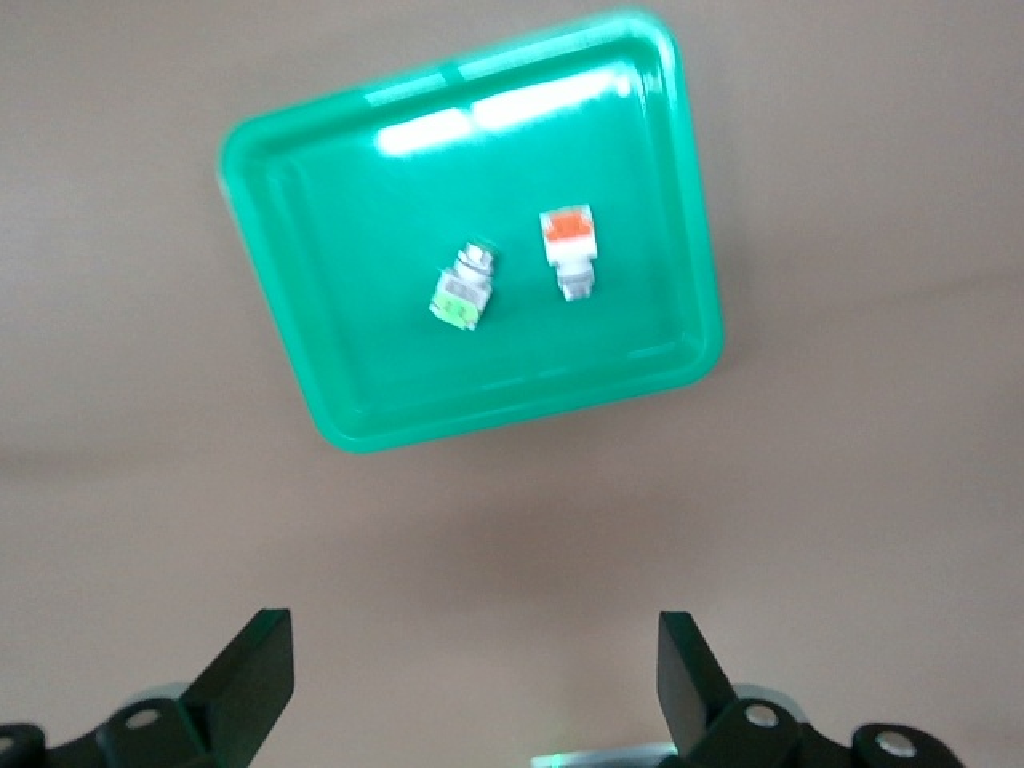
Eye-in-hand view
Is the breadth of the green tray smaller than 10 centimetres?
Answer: No.
